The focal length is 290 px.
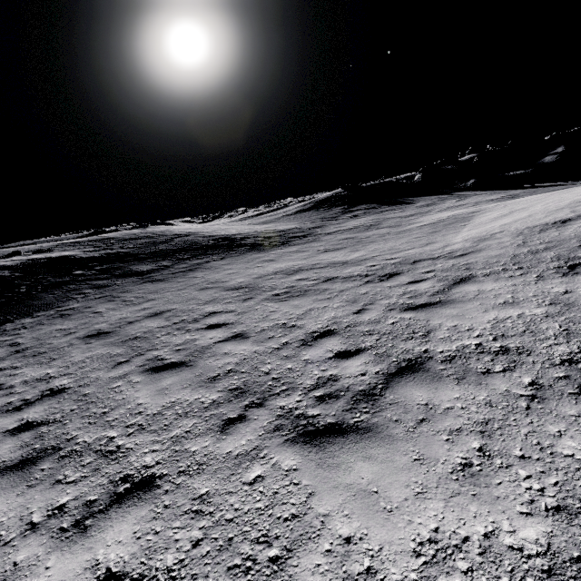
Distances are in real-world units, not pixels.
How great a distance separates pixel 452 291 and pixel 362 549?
5.97 metres

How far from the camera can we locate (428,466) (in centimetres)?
291

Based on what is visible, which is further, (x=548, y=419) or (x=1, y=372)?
(x=1, y=372)

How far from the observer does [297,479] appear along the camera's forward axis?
3084mm

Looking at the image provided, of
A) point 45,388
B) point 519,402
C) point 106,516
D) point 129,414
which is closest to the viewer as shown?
point 106,516

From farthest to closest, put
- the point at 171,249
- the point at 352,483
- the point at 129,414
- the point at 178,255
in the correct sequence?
1. the point at 171,249
2. the point at 178,255
3. the point at 129,414
4. the point at 352,483

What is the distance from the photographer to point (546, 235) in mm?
8633

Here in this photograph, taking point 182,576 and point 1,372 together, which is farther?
point 1,372

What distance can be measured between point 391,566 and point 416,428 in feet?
4.83

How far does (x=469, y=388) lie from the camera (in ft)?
12.4

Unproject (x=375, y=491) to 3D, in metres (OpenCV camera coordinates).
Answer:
(0.81, 1.92, 2.78)

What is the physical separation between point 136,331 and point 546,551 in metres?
9.13

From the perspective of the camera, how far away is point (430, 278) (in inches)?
324

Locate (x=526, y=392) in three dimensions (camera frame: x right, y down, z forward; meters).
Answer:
(2.84, 1.23, 3.49)

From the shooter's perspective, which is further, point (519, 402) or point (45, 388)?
point (45, 388)

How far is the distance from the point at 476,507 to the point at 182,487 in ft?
9.67

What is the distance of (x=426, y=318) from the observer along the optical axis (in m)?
5.93

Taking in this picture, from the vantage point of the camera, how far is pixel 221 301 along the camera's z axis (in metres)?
9.95

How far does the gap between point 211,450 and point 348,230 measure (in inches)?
701

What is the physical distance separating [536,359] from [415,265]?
6.10 metres

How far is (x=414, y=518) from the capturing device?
247cm

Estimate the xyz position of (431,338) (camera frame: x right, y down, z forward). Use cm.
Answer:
(250, 84, 514)

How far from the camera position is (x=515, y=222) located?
11.1m
